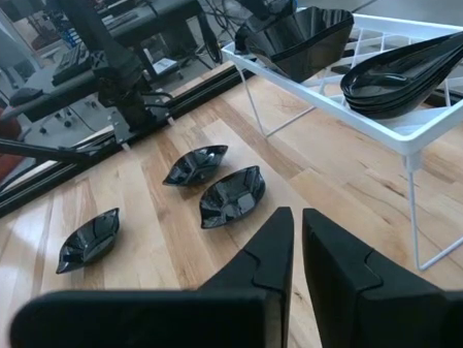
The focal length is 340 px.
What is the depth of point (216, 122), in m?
0.64
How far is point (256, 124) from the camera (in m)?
0.58
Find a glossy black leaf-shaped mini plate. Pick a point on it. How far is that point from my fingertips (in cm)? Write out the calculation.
Where the fingertips would meet: pixel (297, 221), depth ≈ 10.9 cm
Glossy black leaf-shaped mini plate: pixel (231, 198), depth ≈ 42.4 cm
Forward = object depth − fingertip depth = 42.4 − 10.9 = 31.5 cm
Right of the fingertips ≈ -5.3 cm
Down from the fingertips ≈ 2.5 cm
Straight-line distance = √(forward² + right² + down²) = √(31.5² + (-5.3)² + 2.5²) = 32.0 cm
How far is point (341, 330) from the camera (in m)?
0.07
